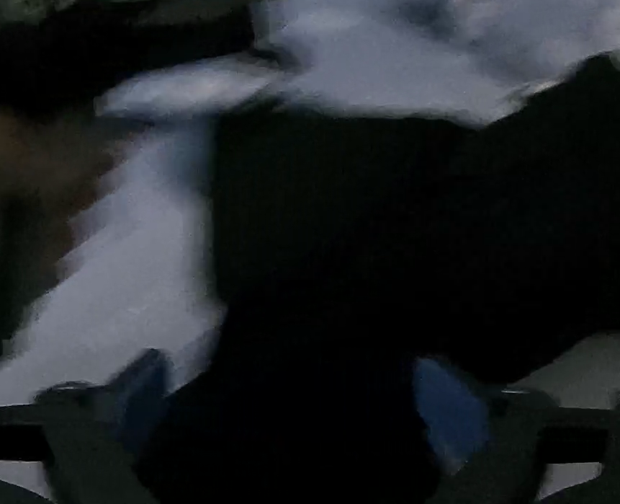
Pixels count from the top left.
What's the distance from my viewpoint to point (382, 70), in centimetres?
73 cm
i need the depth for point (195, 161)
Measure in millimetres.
506 mm
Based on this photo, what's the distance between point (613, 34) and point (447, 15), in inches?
10 in
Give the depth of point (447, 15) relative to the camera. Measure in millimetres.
730 mm
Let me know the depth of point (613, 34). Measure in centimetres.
56 cm
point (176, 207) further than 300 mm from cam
yes
